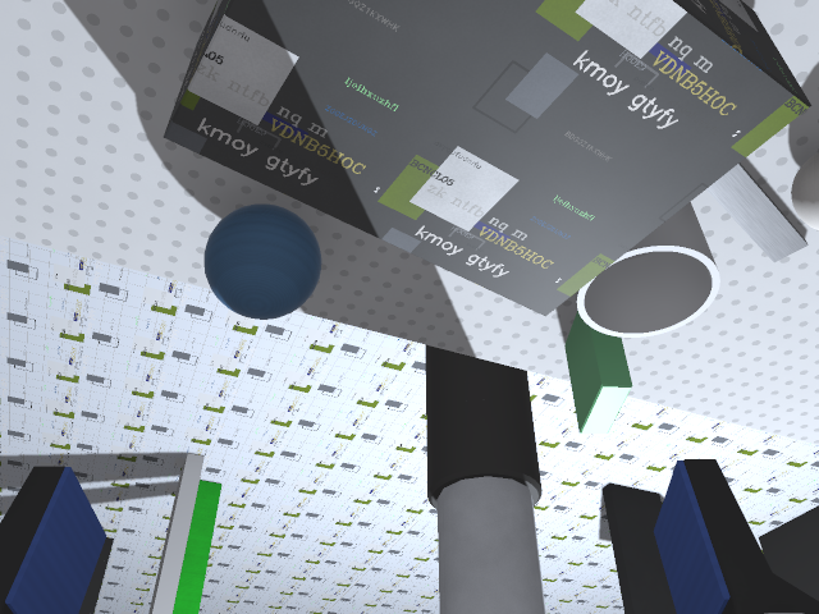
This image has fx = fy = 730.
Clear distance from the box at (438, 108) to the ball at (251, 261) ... 1.9 inches
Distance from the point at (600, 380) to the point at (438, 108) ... 7.6 inches
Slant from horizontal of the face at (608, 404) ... 0°
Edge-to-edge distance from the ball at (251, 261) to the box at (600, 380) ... 6.0 inches
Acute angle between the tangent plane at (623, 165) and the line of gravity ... 90°
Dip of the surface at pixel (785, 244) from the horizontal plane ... 0°
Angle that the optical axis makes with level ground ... 40°
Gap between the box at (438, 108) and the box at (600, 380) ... 2.7 inches
